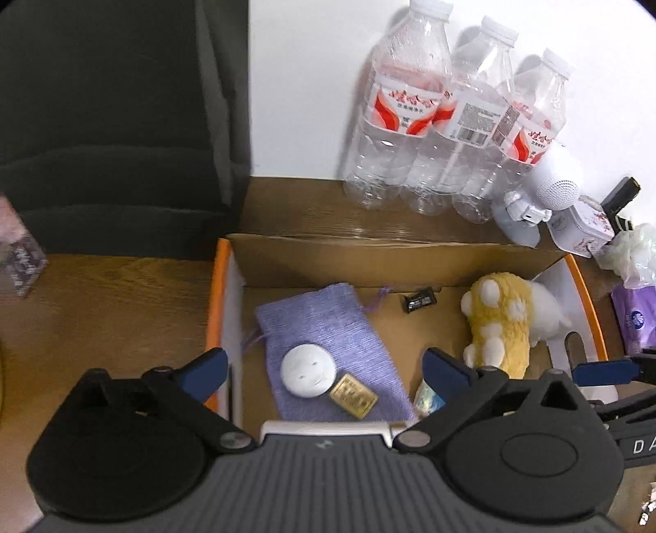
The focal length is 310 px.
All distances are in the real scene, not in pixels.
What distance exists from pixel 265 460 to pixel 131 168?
205 millimetres

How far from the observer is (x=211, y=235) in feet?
0.785

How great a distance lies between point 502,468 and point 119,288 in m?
0.298

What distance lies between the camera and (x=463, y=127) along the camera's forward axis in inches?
8.75

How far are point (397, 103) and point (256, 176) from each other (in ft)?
0.603

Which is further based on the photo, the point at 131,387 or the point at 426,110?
the point at 426,110

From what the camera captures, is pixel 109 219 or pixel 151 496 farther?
pixel 109 219

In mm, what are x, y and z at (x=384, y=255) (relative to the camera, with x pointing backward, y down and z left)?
(-228, -16, -44)

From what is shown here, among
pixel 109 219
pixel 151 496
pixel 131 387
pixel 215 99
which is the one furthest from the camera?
pixel 109 219

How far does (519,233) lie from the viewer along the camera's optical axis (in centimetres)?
33.3

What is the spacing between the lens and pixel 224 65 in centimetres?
15.4

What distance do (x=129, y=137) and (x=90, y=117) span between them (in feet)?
0.111

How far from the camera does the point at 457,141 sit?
9.30 inches

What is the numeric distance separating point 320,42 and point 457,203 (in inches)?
9.36

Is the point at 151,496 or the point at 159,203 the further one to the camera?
the point at 159,203

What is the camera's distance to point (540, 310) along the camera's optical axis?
0.749 feet

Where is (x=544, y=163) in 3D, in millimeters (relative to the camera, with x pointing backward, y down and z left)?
(-253, -122, -236)

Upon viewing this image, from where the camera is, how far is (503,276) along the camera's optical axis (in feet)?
0.748

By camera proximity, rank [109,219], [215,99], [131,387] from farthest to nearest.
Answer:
[109,219], [215,99], [131,387]

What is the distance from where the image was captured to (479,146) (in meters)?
0.237

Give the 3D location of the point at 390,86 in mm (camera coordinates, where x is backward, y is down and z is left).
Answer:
(-194, -141, -48)

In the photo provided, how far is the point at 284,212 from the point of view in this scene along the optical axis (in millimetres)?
309

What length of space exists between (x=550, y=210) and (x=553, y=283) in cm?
11.9
